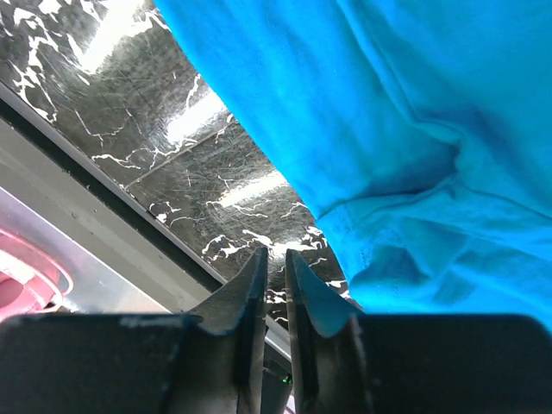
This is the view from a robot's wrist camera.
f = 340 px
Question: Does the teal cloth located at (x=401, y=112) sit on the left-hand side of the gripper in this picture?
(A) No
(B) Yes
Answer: (A)

